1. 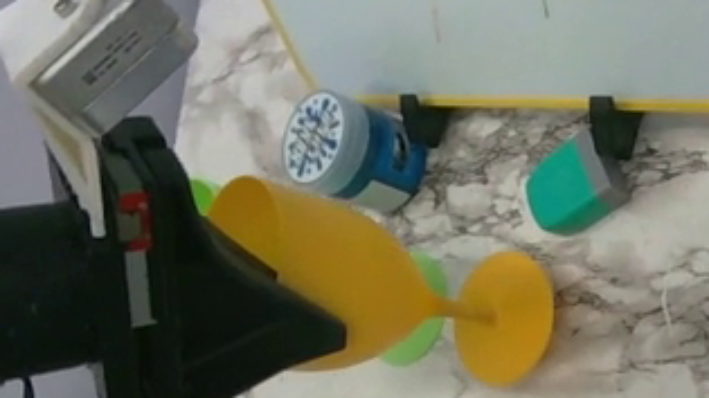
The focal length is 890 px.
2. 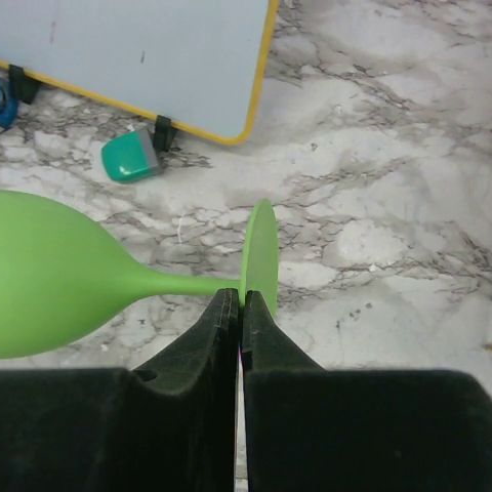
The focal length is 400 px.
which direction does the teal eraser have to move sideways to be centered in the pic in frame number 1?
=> Left.
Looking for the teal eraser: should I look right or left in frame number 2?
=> Left.
